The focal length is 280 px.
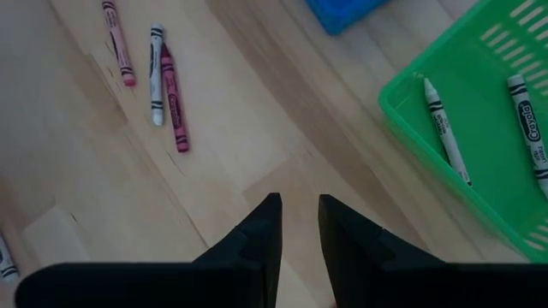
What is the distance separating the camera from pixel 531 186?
0.637ft

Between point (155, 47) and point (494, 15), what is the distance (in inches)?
9.61

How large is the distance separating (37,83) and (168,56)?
12.6cm

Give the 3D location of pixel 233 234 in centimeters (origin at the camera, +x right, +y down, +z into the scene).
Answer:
(-1.1, 2.0, 7.1)

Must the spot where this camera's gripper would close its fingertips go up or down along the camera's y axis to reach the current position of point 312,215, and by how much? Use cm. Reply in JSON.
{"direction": "down", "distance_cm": 2.7}

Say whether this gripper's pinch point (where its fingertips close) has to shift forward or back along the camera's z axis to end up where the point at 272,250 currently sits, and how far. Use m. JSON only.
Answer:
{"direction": "back", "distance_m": 0.031}

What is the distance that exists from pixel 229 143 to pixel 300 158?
5.8 cm

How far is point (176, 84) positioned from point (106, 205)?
11.8 centimetres

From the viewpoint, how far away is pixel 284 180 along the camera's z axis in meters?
0.217

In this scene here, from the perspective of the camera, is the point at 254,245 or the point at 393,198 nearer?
the point at 254,245

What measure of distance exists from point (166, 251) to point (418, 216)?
197mm

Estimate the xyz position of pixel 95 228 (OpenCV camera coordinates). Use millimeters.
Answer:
(-153, 61, 233)

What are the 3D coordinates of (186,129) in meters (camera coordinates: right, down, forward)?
(-0.074, -0.021, 0.228)

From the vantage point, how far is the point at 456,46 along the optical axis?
202mm

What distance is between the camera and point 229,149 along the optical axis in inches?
8.79

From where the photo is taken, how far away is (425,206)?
20.4 centimetres

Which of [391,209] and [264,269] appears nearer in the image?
[264,269]

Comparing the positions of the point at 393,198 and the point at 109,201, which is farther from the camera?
the point at 109,201

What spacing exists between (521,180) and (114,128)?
0.316 metres

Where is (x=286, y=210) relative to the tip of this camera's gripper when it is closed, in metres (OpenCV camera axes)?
(-0.003, 0.023, 0.107)

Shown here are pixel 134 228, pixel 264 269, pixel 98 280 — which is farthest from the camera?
pixel 134 228

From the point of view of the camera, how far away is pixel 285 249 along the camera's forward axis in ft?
0.704

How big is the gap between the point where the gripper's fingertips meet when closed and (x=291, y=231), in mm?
113

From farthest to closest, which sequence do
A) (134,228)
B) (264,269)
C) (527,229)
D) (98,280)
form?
(134,228)
(527,229)
(264,269)
(98,280)

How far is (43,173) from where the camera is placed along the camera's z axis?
0.241m

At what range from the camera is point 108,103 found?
0.237 meters

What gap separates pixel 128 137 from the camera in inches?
9.20
